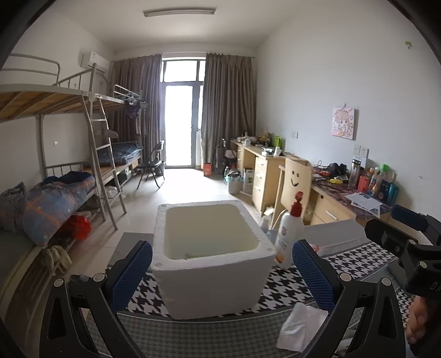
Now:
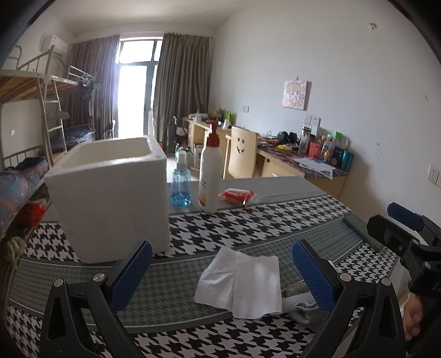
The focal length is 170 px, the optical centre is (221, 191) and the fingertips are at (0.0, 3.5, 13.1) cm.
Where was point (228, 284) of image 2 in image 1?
[302, 333]
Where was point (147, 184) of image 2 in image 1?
[257, 271]
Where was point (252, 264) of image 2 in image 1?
[318, 315]
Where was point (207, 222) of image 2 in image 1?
[283, 278]
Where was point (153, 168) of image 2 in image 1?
[265, 261]
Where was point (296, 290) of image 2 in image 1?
[347, 336]
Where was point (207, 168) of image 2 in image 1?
[289, 235]
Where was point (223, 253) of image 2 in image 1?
[298, 309]
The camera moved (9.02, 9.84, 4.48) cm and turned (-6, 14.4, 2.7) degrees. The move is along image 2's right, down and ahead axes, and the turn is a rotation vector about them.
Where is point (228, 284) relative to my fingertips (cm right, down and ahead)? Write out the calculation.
In image 1: (302, 333)
Lens distortion: too large to triangulate
Depth ≈ 21.3 cm
Right of the camera ≈ 1.0 cm
Down from the camera ≈ 13.0 cm
From the fingertips = (right, down, depth) - fingertips = (1.0, 13.0, 21.3) - (0.0, 3.5, 13.1) = (1.0, 9.5, 8.2) cm
Between the fingers? no
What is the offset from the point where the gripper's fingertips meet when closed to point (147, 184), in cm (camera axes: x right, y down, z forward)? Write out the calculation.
In image 1: (257, 271)
Lens distortion: too large to triangulate
Depth ≈ 19.4 cm
Right of the camera ≈ -9.1 cm
Down from the camera ≈ -1.0 cm
From the fingertips = (right, down, depth) - fingertips = (-9.1, -1.0, 19.4) - (0.0, 3.5, 13.1) = (-9.1, -4.5, 6.3) cm
Between the fingers? no
